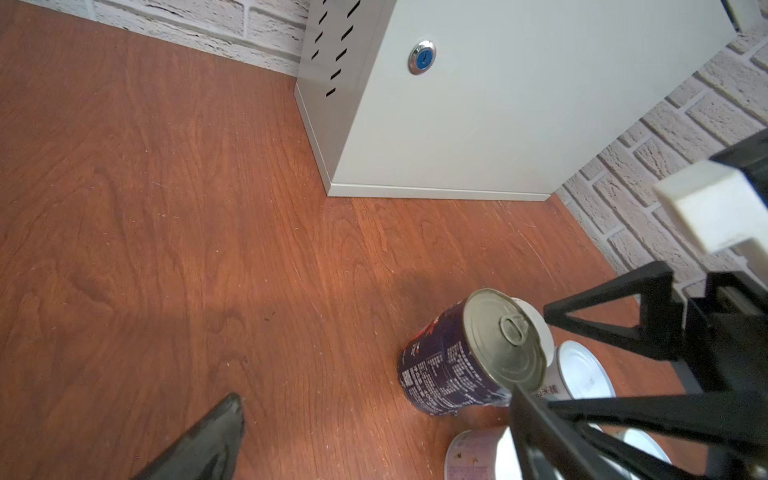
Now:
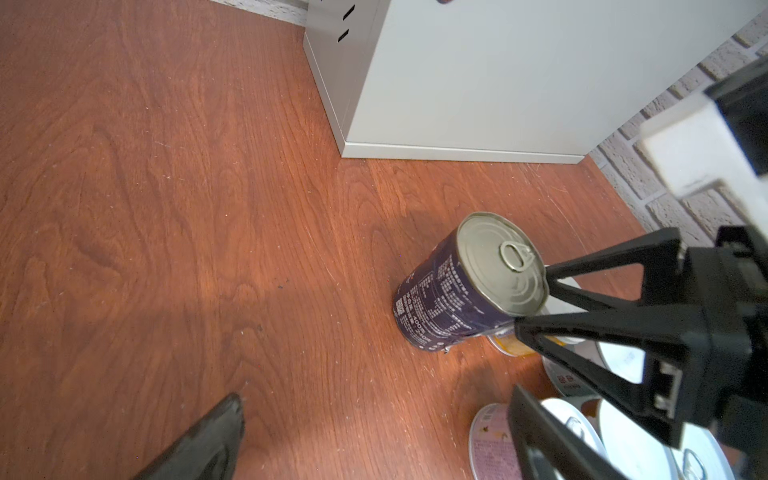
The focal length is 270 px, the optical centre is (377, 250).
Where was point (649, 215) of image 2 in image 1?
[611, 248]
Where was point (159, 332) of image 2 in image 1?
[147, 365]
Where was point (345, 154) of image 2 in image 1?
[330, 193]
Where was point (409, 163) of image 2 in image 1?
[390, 201]
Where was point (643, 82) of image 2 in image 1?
[592, 135]
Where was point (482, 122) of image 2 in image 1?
[455, 166]
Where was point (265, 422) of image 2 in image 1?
[248, 453]
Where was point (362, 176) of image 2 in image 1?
[346, 213]
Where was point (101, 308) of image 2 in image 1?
[92, 342]
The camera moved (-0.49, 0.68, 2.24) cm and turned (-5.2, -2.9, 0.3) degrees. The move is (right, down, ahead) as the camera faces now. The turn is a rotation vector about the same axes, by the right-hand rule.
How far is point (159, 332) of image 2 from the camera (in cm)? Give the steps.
In image 1: (147, 365)
Lens distortion: small, but non-square pixels can throw off triangulation
Depth ≈ 18.5 cm
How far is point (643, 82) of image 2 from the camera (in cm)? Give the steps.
In image 1: (592, 135)
Lens distortion: small, but non-square pixels can throw off triangulation
Depth ≈ 40.5 cm
